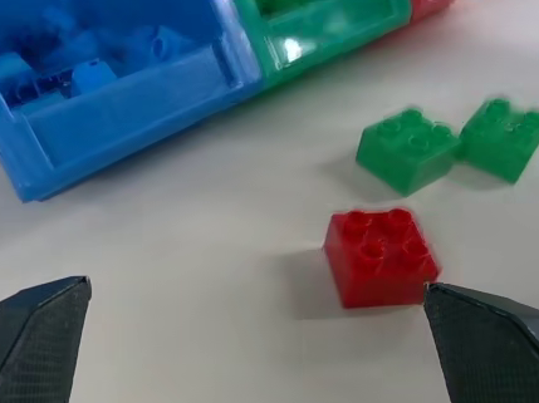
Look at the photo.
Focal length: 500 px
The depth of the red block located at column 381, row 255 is 17.5 centimeters.
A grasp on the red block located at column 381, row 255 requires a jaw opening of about 3.9 centimeters.
